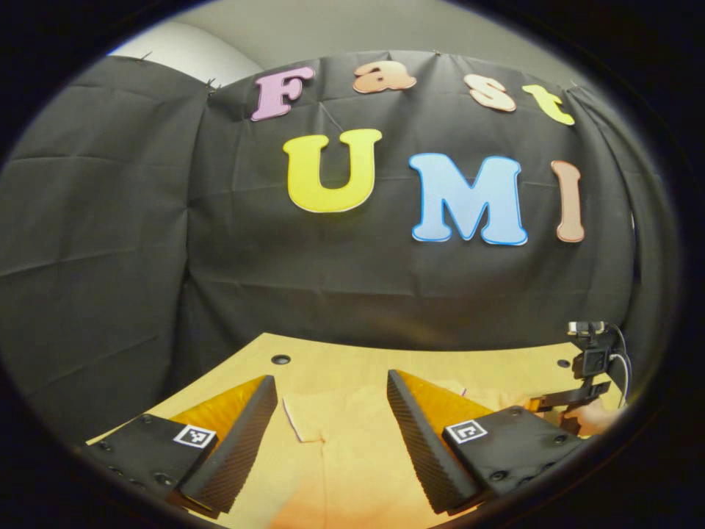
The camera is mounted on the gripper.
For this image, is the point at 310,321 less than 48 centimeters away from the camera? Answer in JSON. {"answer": false}
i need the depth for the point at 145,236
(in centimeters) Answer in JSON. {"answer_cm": 69.1}
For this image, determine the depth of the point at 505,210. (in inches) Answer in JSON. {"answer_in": 25.5}
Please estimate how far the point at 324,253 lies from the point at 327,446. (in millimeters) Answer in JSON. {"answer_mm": 652}
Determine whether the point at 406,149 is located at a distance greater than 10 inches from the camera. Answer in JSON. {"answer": true}
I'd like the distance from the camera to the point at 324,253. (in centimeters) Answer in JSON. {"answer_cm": 80.1}
